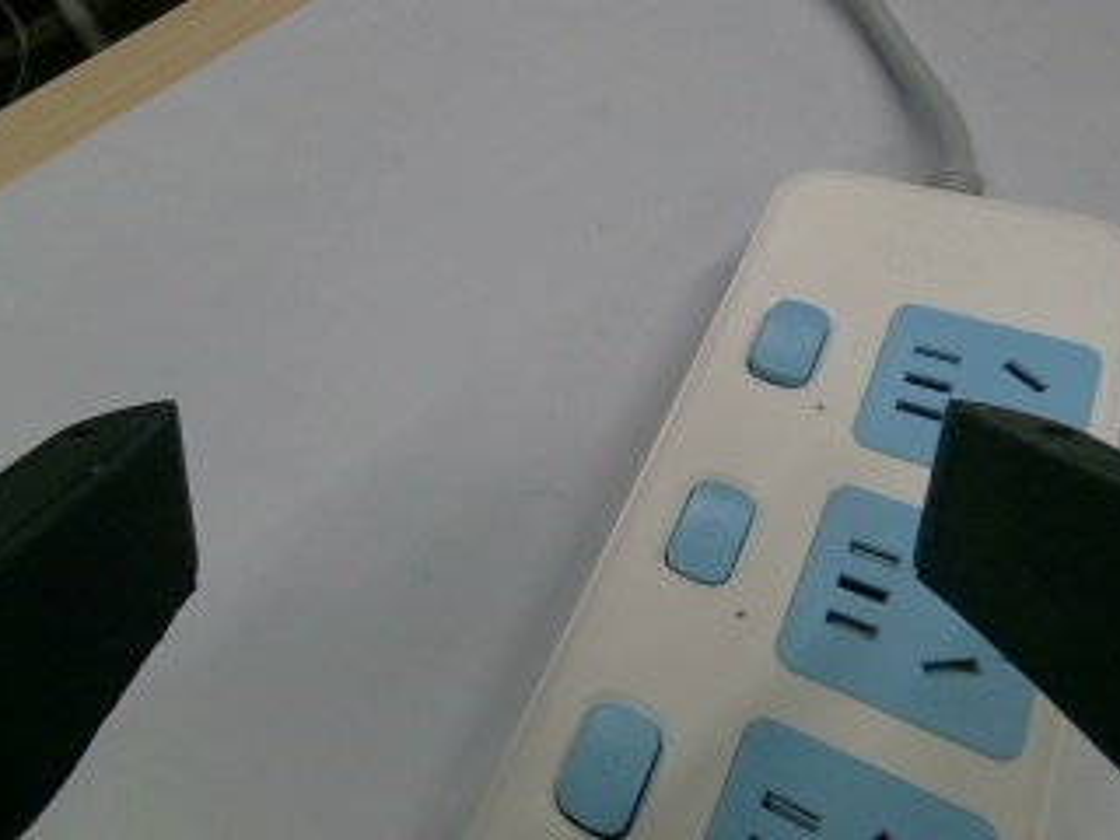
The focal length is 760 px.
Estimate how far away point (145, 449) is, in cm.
8.2
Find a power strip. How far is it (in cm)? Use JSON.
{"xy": [775, 705], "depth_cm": 11.5}
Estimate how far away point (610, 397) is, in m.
0.18
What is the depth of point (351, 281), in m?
0.22
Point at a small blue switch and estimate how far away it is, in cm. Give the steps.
Position in the image: (796, 327)
Opposite edges: (760, 332), (818, 355)
Span in pixels = sqrt((818 - 760)**2 + (355 - 332)**2) = 62 px
Real span ~ 1.2 cm
Distance = focal length * real span / span in pixels = 760 * 1.2 / 62 = 14.7 cm
